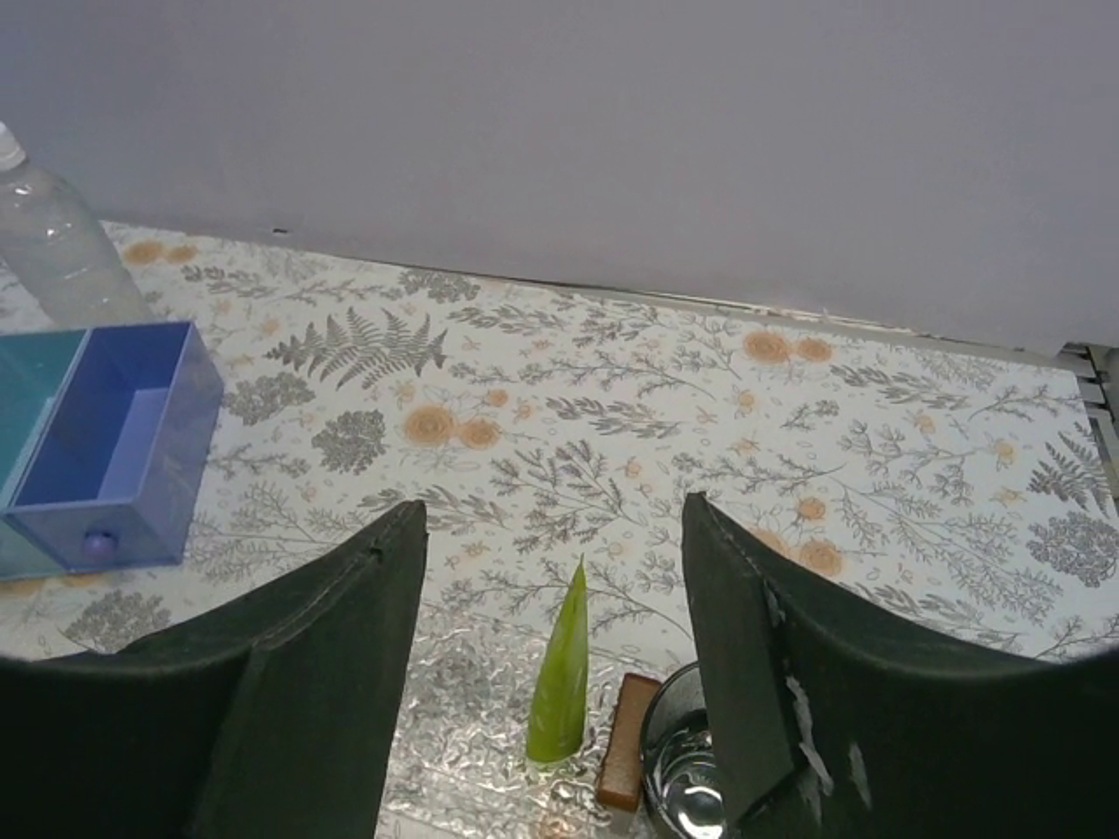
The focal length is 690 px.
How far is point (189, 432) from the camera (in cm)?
48.8
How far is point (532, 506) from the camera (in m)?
0.489
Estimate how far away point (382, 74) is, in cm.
55.3
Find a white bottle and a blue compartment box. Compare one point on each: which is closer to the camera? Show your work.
White bottle: pixel (56, 245), depth ≈ 46.2 cm
Blue compartment box: pixel (114, 411), depth ≈ 51.6 cm
Comparison: 46.2 < 51.6
Closer: white bottle
